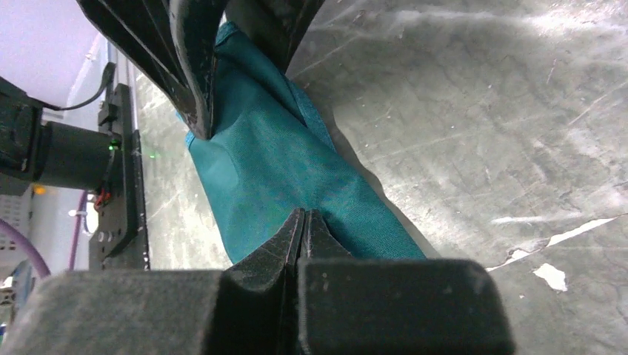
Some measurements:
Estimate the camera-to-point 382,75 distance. 0.152 metres
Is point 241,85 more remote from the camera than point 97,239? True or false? false
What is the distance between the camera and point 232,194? 0.170 metres
